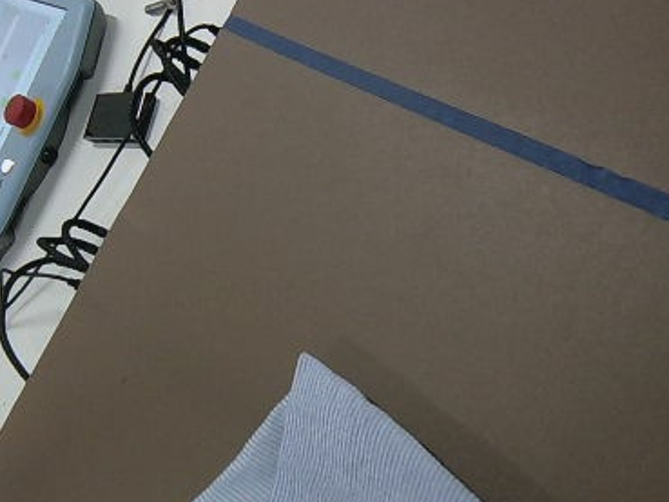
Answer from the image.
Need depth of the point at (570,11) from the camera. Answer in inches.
Roughly 15.4 inches from the viewpoint.
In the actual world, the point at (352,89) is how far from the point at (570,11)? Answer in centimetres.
It's about 12.0 centimetres.
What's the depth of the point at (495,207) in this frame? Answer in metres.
It's roughly 0.383 metres from the lens.
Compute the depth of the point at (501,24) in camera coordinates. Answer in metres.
0.412 metres or so.
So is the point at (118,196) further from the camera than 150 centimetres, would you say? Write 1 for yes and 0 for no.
0
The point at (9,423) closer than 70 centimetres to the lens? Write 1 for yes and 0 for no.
1
